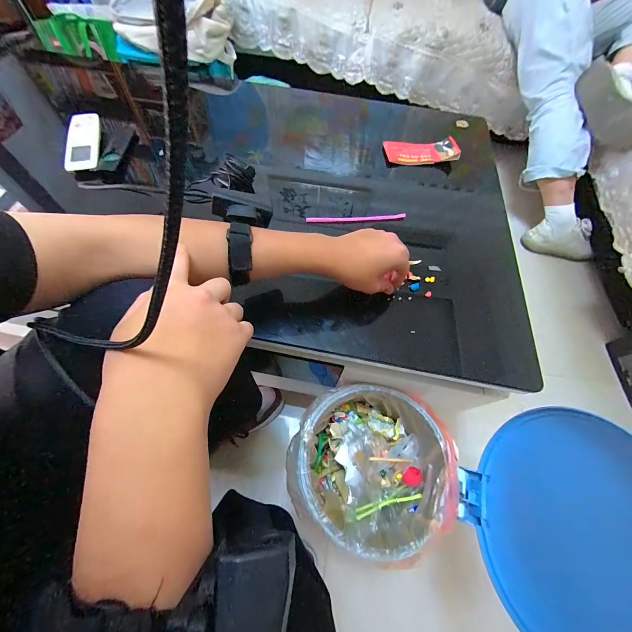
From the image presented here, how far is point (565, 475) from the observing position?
1.001ft

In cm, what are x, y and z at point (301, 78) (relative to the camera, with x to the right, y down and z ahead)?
(-6.0, -98.6, 112.0)

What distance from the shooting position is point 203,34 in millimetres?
853

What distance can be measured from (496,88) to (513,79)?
0.181ft

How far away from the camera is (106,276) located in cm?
25.0

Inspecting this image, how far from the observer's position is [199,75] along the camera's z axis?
105.8cm

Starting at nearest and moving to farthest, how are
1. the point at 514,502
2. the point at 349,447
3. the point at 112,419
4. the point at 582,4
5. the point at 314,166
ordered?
1. the point at 112,419
2. the point at 514,502
3. the point at 349,447
4. the point at 582,4
5. the point at 314,166

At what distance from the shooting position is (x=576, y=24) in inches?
33.09

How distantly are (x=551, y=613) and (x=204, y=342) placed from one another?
417mm

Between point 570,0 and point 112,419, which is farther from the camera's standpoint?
point 570,0

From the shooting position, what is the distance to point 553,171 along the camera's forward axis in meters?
0.87

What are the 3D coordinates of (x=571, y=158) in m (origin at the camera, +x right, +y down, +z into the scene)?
(0.810, -0.501, 0.855)

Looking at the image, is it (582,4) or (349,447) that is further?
(582,4)

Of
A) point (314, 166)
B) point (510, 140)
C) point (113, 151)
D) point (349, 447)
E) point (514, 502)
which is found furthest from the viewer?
point (314, 166)

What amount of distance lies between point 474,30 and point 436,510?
147.9 centimetres

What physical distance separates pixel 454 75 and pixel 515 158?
0.47 m

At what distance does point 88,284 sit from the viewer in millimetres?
244

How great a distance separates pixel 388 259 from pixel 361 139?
2.41 meters

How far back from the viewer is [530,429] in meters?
0.35

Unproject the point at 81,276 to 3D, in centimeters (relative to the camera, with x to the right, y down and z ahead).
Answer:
(-20.6, -3.5, 23.7)

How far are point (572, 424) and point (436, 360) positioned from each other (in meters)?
0.15

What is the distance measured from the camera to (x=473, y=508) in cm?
37.7

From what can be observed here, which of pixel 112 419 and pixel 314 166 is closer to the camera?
pixel 112 419
